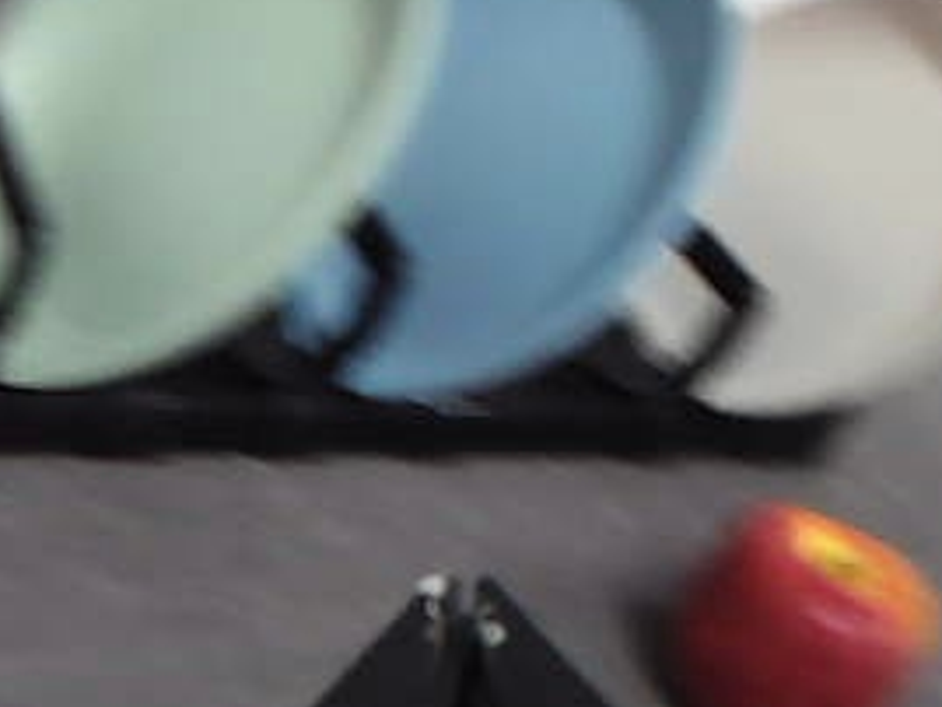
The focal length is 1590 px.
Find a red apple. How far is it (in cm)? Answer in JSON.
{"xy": [803, 628], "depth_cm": 45.8}
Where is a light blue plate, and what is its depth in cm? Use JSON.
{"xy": [555, 155], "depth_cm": 53.9}
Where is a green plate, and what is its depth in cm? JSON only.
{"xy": [204, 82], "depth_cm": 51.0}
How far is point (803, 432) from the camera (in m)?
0.636
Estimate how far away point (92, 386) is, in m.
0.485
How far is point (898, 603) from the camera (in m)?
0.473
